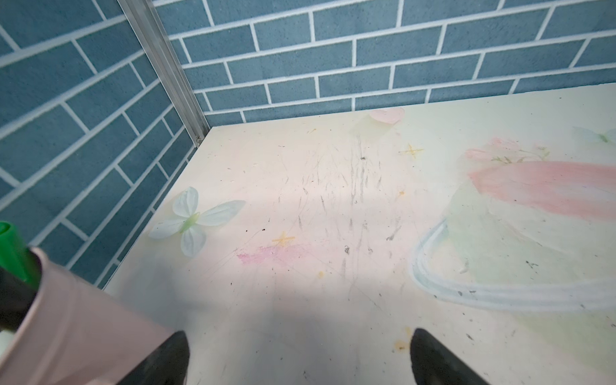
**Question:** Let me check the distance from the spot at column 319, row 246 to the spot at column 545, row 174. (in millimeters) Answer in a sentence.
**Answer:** The straight-line distance between the spot at column 319, row 246 and the spot at column 545, row 174 is 245 mm.

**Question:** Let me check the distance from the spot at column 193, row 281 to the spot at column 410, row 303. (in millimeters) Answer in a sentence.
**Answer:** The straight-line distance between the spot at column 193, row 281 and the spot at column 410, row 303 is 195 mm.

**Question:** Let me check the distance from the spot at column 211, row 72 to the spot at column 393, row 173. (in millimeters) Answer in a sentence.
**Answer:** The straight-line distance between the spot at column 211, row 72 and the spot at column 393, row 173 is 364 mm.

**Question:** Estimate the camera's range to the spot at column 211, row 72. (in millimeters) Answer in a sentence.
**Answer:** The depth of the spot at column 211, row 72 is 417 mm.

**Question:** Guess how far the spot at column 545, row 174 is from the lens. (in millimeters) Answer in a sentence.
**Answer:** The depth of the spot at column 545, row 174 is 245 mm.

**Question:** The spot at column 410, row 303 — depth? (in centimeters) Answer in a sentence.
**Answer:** In this image, the depth of the spot at column 410, row 303 is roughly 17.5 cm.

